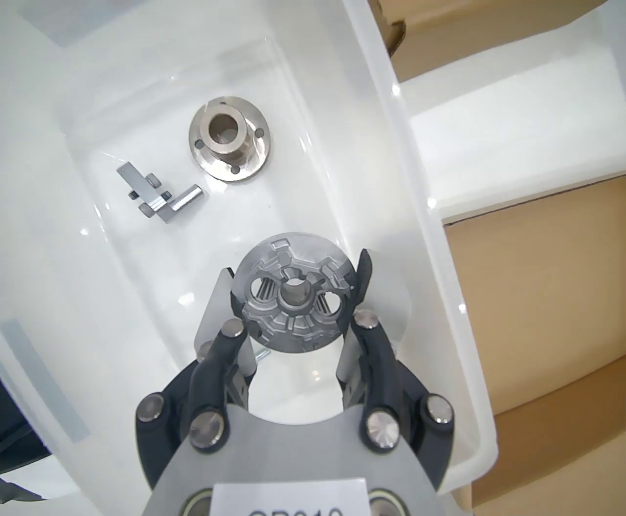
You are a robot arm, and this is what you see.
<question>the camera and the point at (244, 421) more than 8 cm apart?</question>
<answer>Nope</answer>
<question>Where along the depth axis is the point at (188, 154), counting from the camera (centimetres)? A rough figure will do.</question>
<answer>Approximately 17 cm</answer>
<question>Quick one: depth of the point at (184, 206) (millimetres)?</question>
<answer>Approximately 173 mm</answer>
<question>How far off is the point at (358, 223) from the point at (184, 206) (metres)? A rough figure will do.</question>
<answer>Approximately 0.13 m</answer>
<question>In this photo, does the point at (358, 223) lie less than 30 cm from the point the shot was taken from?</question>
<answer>Yep</answer>
